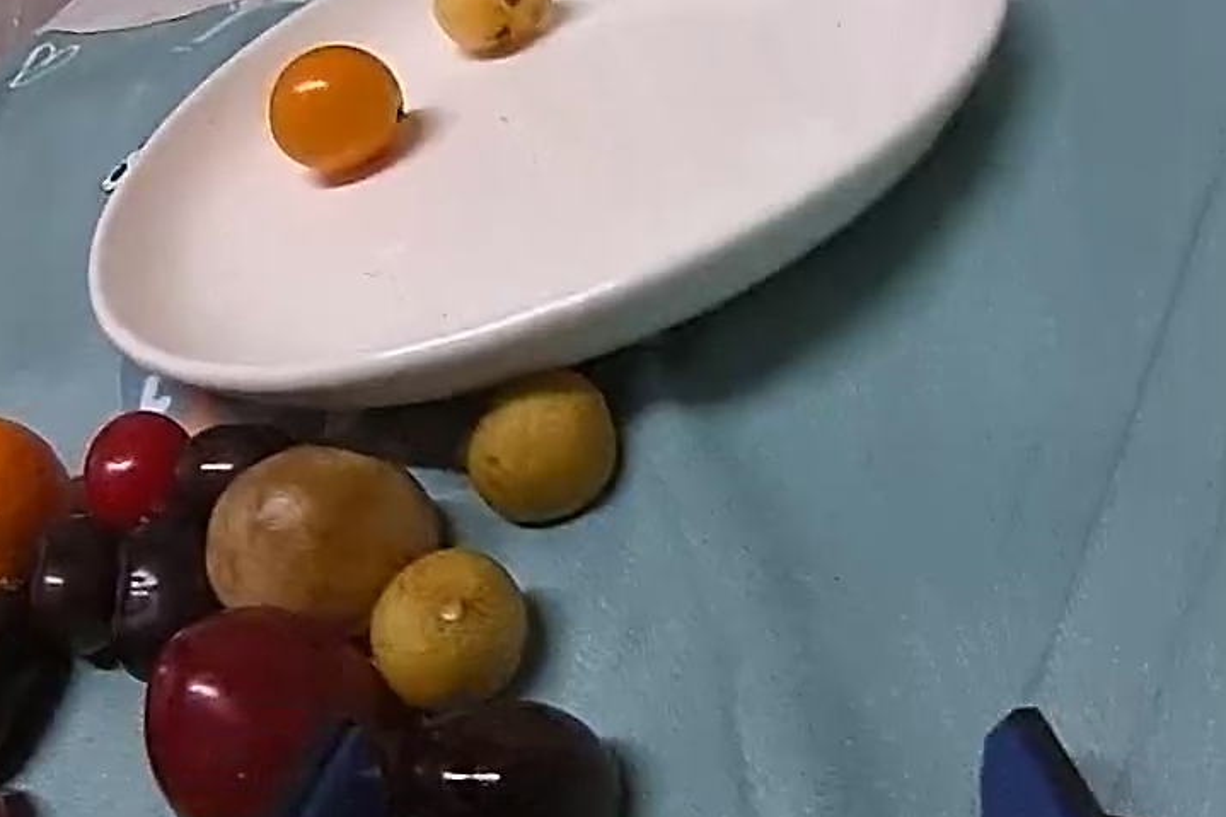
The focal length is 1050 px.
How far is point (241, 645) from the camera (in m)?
0.147
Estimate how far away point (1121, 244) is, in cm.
18.2
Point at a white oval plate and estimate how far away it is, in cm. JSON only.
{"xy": [759, 50], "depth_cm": 27.9}
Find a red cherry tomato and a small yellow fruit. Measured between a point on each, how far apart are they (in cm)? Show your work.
Red cherry tomato: at (133, 449), depth ≈ 20.9 cm
Small yellow fruit: at (445, 635), depth ≈ 15.7 cm
Offset across the image ≈ 8.9 cm
Depth offset = 20.9 - 15.7 = 5.2 cm
Total distance = √(offset across the image² + depth offset²) = √(8.9² + 5.2²) = 10.3 cm
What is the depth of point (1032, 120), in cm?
21.8
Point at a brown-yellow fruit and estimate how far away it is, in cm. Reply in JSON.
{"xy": [314, 534], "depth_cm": 16.6}
